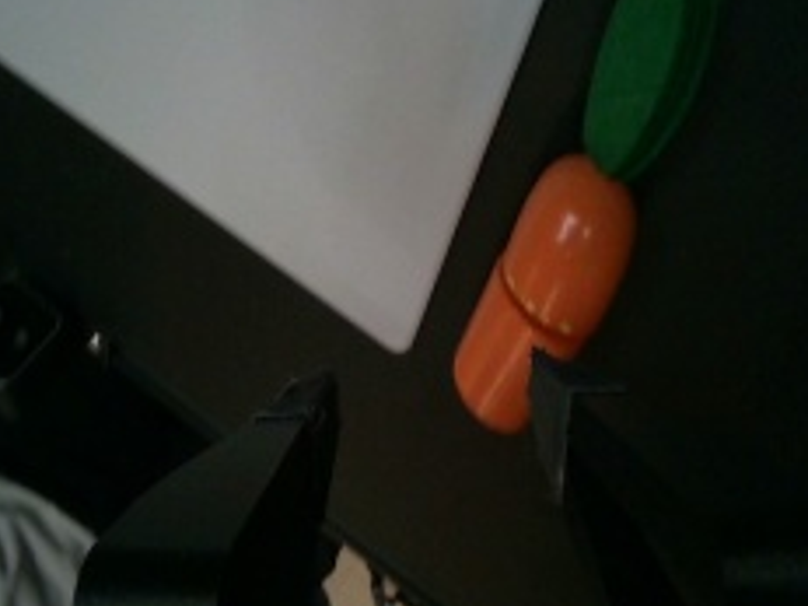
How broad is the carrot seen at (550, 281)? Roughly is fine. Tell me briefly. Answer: Probably around 3 centimetres.
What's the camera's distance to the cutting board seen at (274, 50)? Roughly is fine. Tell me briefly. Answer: About 20 centimetres.
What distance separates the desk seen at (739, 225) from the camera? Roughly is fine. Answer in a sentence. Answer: That's 16 centimetres.
